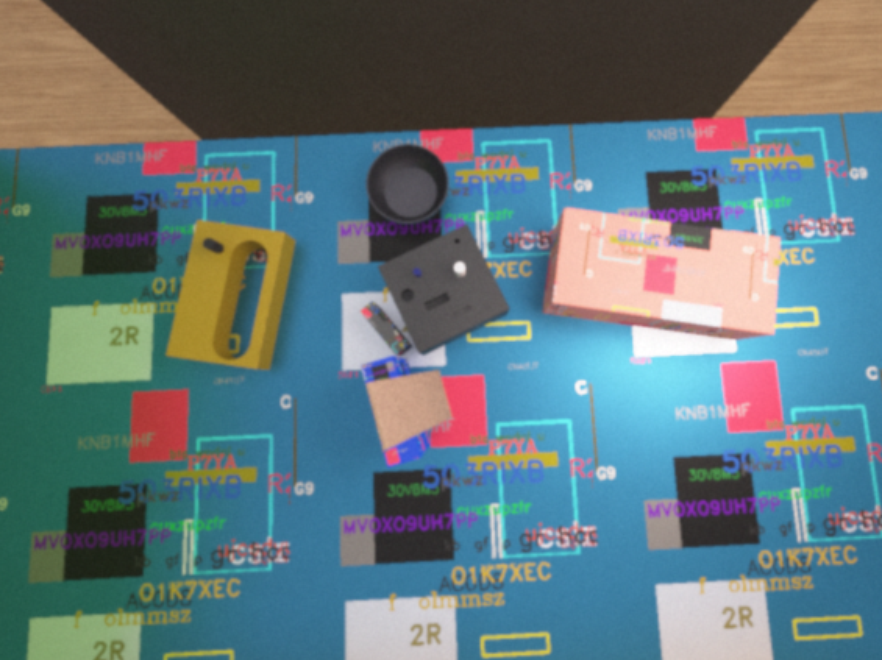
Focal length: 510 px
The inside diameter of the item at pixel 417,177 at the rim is 94mm.
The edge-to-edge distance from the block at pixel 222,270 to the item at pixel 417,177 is 104mm.
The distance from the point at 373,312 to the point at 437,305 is 72mm.
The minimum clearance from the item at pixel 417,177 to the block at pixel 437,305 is 32mm.
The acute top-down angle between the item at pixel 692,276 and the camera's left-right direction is 9°.
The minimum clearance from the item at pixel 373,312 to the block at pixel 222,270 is 103mm.
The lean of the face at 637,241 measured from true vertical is 90°.
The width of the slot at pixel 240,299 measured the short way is 42mm.
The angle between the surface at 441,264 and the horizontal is 0°.
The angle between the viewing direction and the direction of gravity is 7°.
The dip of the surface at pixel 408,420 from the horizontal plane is 75°.
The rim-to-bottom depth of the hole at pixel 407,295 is 13mm.
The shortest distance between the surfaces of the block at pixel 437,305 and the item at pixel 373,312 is 7mm.
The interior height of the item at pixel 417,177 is 30mm.
